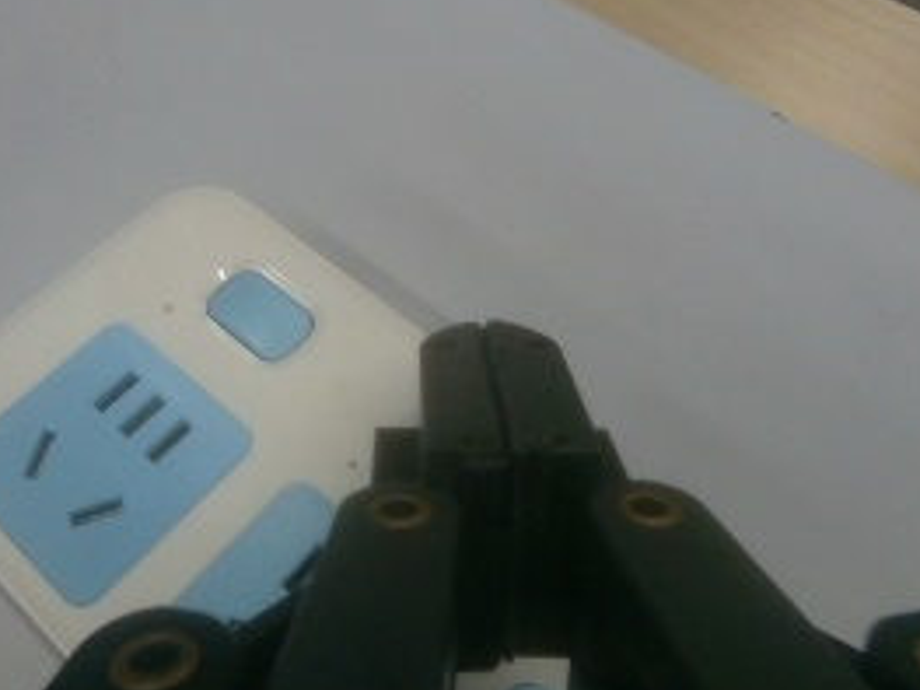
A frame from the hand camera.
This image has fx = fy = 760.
Question: I'm curious how wide the blue button @ 253,309 is.
Answer: about 1.1 centimetres

